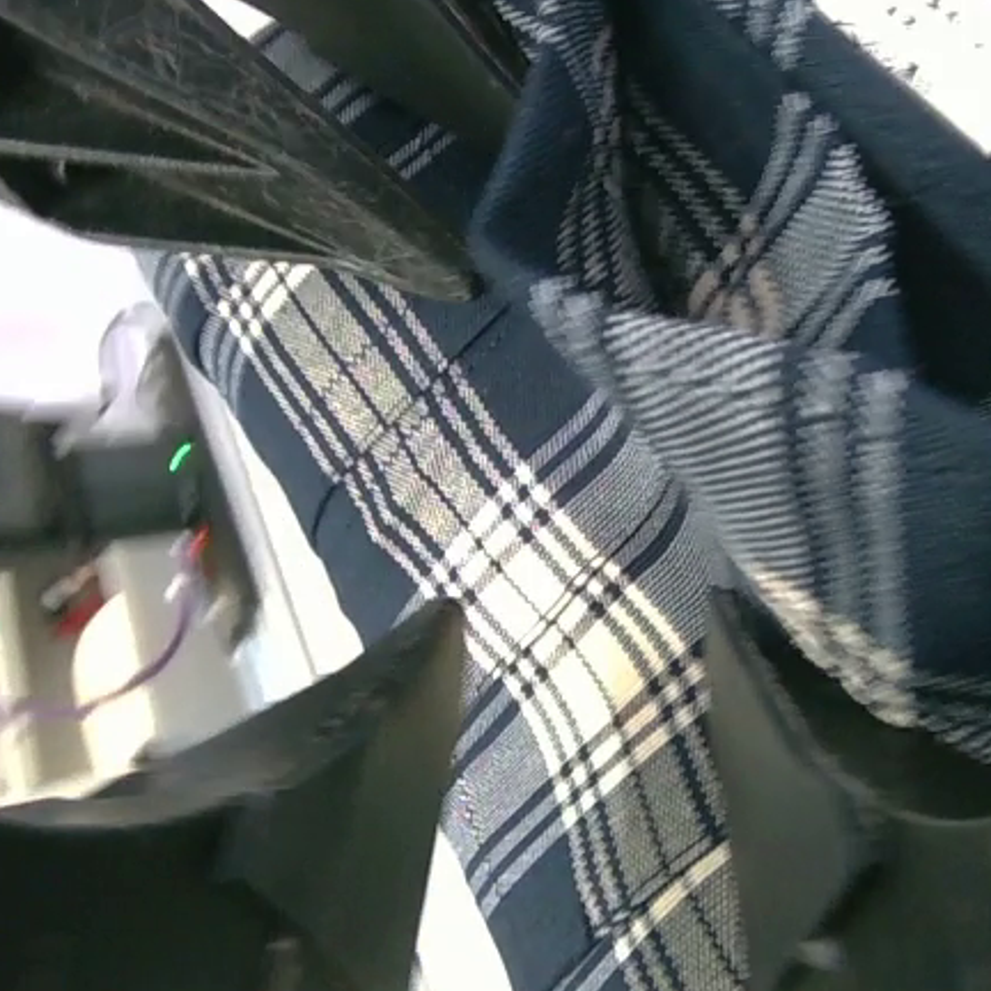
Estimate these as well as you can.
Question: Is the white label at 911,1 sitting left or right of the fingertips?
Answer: right

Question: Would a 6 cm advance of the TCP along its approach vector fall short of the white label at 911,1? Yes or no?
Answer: no

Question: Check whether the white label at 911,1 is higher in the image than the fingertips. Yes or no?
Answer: yes

